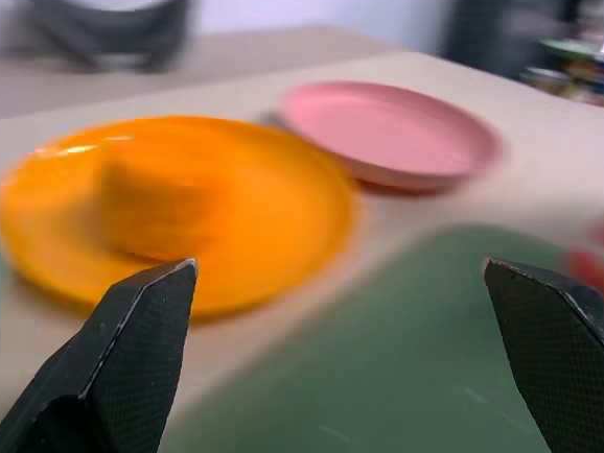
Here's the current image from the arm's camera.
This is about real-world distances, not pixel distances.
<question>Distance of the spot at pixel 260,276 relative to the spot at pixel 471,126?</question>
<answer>290 mm</answer>
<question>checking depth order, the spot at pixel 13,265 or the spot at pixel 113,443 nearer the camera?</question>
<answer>the spot at pixel 113,443</answer>
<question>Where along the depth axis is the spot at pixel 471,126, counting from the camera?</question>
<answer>400 mm</answer>
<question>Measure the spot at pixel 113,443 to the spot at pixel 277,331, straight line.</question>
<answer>132 mm</answer>
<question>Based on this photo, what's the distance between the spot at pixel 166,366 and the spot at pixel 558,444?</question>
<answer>73 mm</answer>
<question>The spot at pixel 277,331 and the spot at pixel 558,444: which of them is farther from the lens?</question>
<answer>the spot at pixel 277,331</answer>
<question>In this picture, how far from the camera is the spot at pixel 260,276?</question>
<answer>213 mm</answer>
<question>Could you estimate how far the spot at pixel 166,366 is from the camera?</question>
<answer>78 mm</answer>
